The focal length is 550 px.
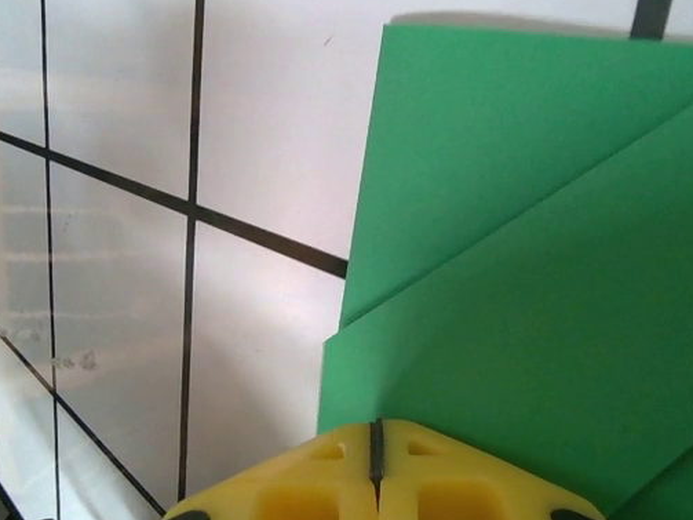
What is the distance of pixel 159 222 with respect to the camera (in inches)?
6.03

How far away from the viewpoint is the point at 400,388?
0.096 metres

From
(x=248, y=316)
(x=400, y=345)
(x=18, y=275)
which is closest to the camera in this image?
(x=400, y=345)

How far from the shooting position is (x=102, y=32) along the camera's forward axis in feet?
0.534

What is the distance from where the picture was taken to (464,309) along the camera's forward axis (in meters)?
0.085

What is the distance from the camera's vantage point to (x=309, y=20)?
0.340 feet

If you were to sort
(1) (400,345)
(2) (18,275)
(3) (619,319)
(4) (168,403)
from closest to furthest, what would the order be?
(3) (619,319) < (1) (400,345) < (4) (168,403) < (2) (18,275)

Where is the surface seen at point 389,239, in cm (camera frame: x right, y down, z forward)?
(0.7, -0.4, 9.5)

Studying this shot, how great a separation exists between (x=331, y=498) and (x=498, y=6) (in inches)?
2.83

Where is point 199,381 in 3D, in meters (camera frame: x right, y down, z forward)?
(-0.040, 0.033, 0.149)

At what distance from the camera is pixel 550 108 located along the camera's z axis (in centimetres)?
7.2

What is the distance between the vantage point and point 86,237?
7.44 inches

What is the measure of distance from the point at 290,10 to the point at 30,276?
0.611 ft

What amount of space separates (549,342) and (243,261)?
0.247 ft

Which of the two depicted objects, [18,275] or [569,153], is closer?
[569,153]

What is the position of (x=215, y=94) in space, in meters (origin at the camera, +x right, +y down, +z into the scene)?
(-0.030, -0.039, 0.127)

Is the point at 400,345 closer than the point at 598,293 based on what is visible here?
No

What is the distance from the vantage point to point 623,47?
6.6cm

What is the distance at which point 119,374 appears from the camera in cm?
18.5

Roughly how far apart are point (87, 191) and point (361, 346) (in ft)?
0.421

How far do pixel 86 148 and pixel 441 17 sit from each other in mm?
139

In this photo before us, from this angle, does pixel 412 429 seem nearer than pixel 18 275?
Yes

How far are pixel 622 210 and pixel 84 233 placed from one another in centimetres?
17.5
